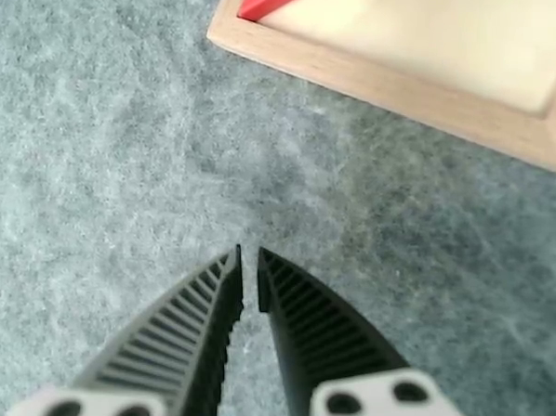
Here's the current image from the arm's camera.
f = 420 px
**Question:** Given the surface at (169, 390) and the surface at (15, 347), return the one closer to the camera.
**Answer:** The surface at (169, 390) is nearer the lens.

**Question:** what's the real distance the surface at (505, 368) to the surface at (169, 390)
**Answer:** They're about 92mm apart.

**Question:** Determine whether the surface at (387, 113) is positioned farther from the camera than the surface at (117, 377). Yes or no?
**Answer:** yes

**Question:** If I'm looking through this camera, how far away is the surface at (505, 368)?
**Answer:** About 116mm from the camera.

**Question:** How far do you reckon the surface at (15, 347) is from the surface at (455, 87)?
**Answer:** About 217mm apart.

